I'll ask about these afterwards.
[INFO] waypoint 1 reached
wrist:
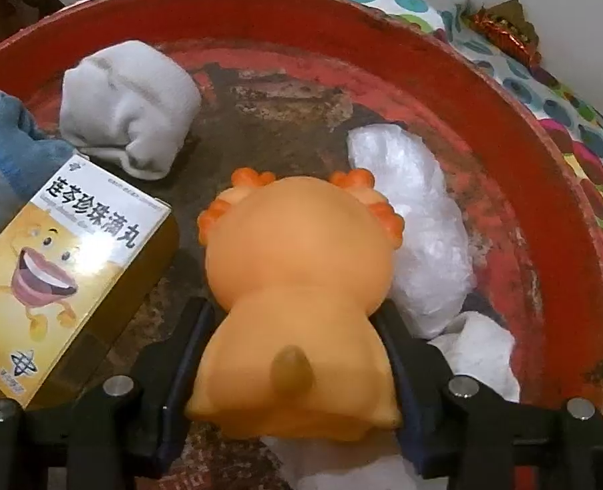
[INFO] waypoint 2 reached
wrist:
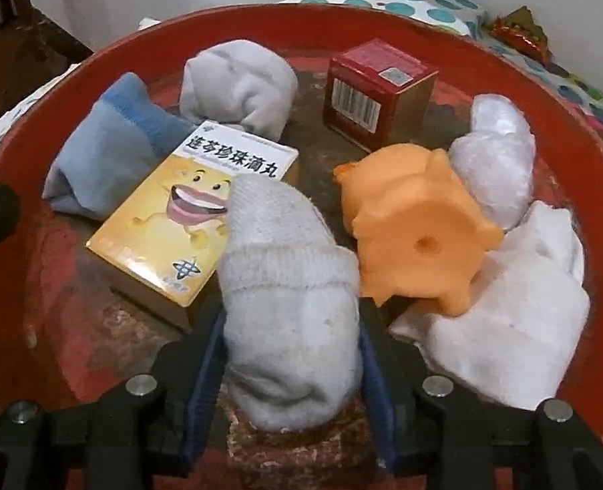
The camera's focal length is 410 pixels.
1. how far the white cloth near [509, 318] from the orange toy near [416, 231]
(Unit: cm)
Around 4 cm, point to point.
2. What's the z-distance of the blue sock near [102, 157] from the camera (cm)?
Roughly 16 cm.
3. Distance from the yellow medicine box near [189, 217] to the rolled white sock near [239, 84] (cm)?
That's roughly 8 cm.
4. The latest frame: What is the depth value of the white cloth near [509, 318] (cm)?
It's about 12 cm away.
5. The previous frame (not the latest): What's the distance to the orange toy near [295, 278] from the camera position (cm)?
Maybe 10 cm.
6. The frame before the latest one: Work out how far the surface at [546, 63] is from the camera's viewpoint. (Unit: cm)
27 cm from the camera.
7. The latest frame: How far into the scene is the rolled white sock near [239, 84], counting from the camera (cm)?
It's roughly 19 cm from the lens.
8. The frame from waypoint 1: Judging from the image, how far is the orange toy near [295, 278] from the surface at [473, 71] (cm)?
About 16 cm, straight-line.
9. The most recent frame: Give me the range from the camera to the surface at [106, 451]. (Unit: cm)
Its depth is about 6 cm.
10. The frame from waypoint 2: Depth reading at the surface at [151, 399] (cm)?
About 7 cm.
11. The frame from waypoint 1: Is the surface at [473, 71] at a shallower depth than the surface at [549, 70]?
Yes.
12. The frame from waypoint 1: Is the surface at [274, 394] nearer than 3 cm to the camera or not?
No.
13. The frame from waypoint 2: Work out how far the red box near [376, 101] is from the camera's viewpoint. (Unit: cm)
Approximately 19 cm.
